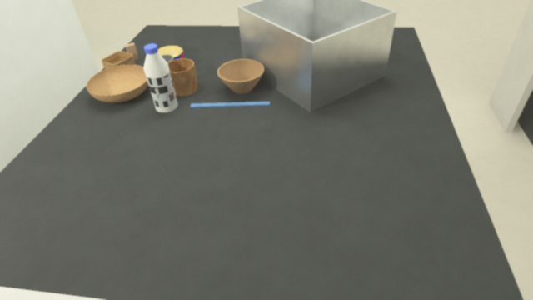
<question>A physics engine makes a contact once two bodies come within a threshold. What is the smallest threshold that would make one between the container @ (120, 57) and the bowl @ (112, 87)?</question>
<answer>Approximately 1.8 in.</answer>
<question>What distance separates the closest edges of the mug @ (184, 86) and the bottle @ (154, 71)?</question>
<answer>Approximately 0.8 in.</answer>
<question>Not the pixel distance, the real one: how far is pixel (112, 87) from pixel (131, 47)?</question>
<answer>Approximately 7.4 in.</answer>
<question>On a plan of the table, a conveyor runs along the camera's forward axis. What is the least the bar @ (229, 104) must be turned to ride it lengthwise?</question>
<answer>Approximately 86 deg.</answer>
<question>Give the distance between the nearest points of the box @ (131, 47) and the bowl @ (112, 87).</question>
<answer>Approximately 4.8 in.</answer>
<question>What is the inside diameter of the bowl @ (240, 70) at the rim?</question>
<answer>Approximately 4.6 in.</answer>
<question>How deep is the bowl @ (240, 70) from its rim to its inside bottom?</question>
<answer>Approximately 2.1 in.</answer>
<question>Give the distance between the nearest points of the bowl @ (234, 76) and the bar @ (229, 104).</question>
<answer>Approximately 1.4 in.</answer>
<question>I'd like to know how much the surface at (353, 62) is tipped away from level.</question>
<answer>Approximately 90 deg.</answer>
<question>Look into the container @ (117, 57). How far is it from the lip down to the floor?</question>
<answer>Approximately 1.2 in.</answer>
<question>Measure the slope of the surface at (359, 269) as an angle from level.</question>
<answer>Approximately 0 deg.</answer>
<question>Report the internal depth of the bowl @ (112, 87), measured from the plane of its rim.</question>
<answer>Approximately 1.5 in.</answer>
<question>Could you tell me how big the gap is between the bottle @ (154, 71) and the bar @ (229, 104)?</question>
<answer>Approximately 1.5 in.</answer>
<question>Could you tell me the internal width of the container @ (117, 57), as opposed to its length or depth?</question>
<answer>Approximately 2.6 in.</answer>
